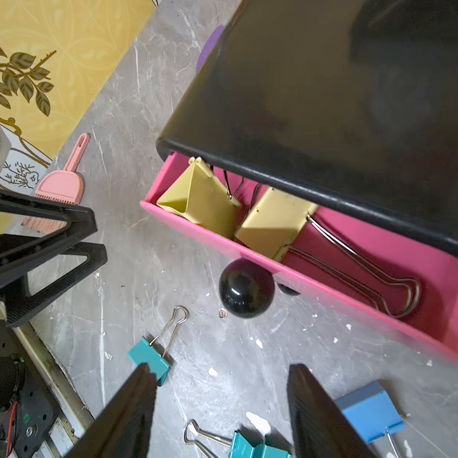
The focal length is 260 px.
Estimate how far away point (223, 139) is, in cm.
14.0
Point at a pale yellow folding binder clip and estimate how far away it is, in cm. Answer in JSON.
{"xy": [197, 199], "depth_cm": 14.4}
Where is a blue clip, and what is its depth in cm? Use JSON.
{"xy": [144, 353], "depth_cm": 30.3}
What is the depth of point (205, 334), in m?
0.297
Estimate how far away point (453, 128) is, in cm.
10.1
